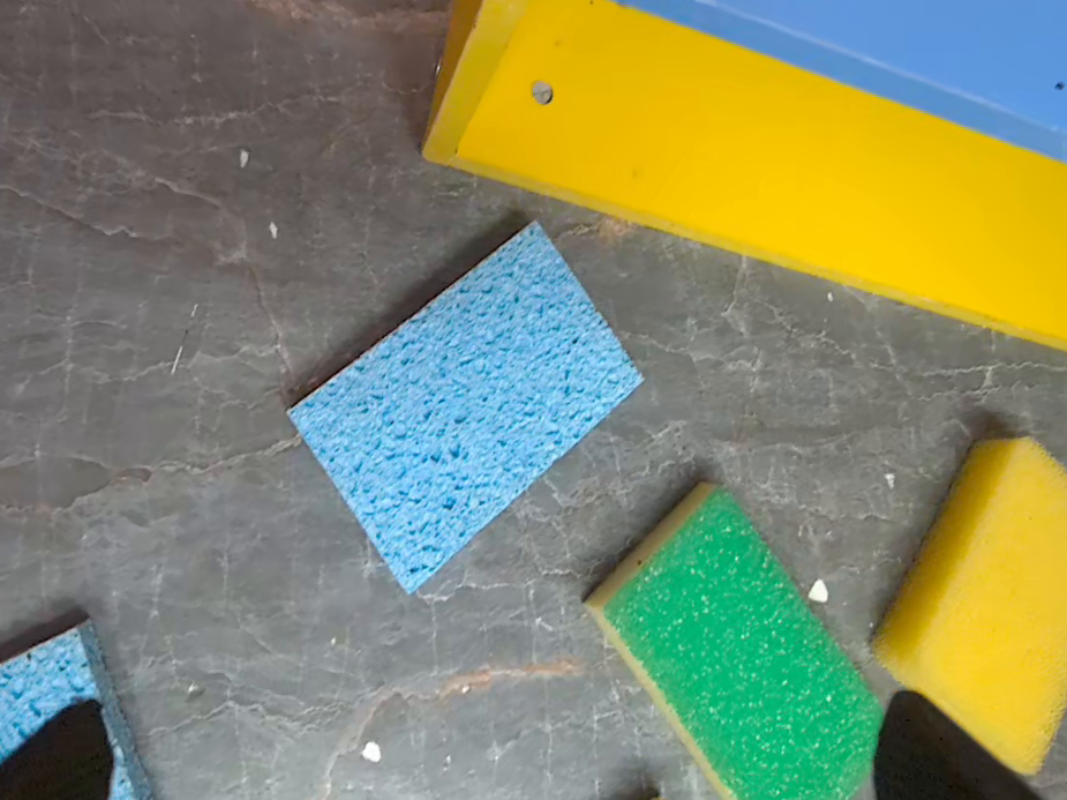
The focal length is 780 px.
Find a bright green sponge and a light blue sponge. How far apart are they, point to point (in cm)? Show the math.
Bright green sponge: at (727, 645), depth ≈ 29.5 cm
Light blue sponge: at (435, 430), depth ≈ 29.1 cm
Gap in the image plane ≈ 13.4 cm
Depth gap = 29.5 − 29.1 = 0.4 cm
Straight-line distance = √(gap in the image plane² + depth gap²) = √(13.4² + 0.4²) = 13.4 cm
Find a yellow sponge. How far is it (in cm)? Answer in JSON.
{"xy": [989, 632], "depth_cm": 31.6}
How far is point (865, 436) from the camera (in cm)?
34.9
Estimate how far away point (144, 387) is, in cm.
28.2
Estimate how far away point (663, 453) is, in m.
0.325
